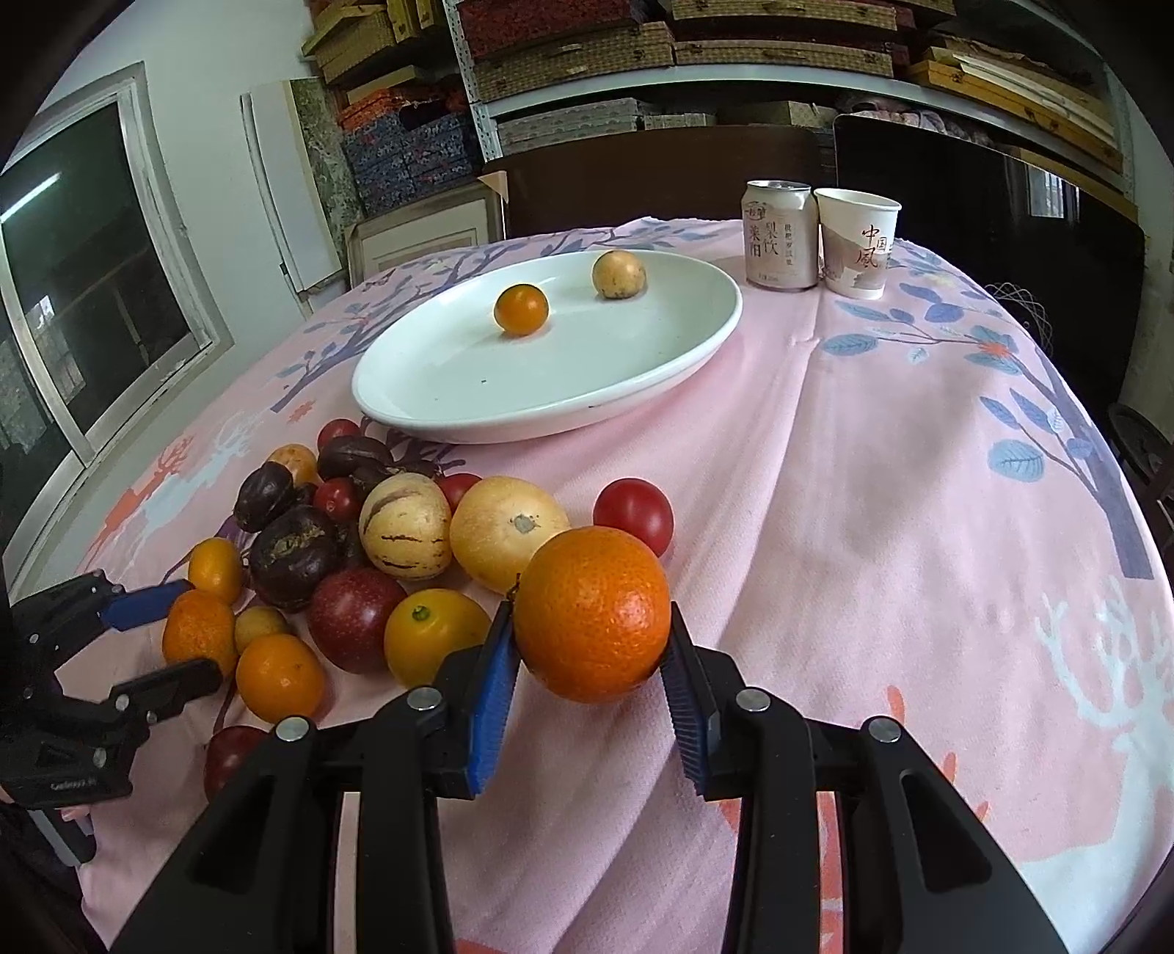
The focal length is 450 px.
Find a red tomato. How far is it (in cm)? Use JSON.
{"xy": [629, 505], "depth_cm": 15.5}
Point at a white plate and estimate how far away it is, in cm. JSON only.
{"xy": [442, 376], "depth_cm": 29.0}
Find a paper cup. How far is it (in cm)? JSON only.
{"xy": [858, 223], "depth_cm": 24.3}
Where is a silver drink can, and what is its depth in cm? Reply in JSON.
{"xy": [780, 213], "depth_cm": 27.3}
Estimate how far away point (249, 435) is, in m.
0.324
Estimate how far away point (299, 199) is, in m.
1.034
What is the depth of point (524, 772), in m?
0.115
